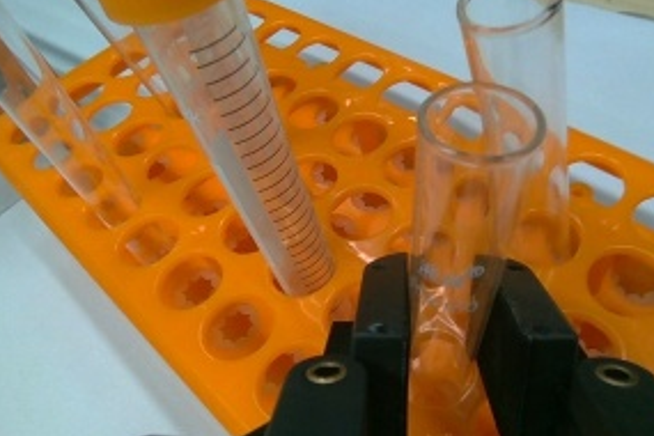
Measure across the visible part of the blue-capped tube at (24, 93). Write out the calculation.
True size ~ 1.5 cm
Endpoints: (5, 111), (51, 70)
Size in pixels = sqrt((51 - 5)**2 + (111 - 70)**2) = 62 px
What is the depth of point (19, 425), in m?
0.17
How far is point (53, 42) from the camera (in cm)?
32.4
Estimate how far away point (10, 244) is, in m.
0.23
